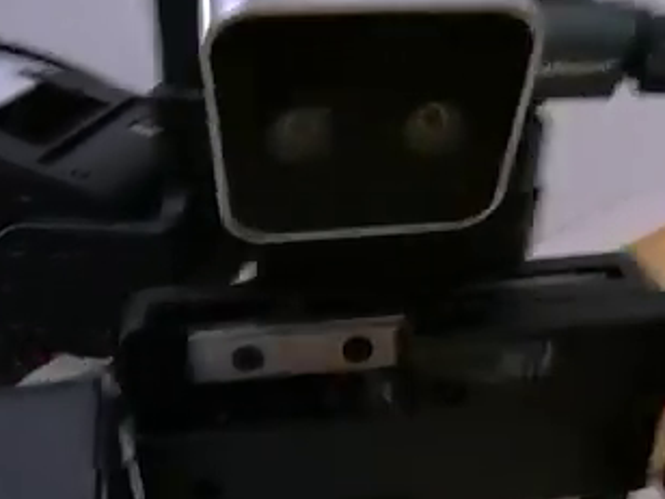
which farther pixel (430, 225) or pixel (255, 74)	Pixel (430, 225)
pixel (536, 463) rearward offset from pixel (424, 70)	4.8 centimeters
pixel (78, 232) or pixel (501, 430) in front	Pixel (501, 430)
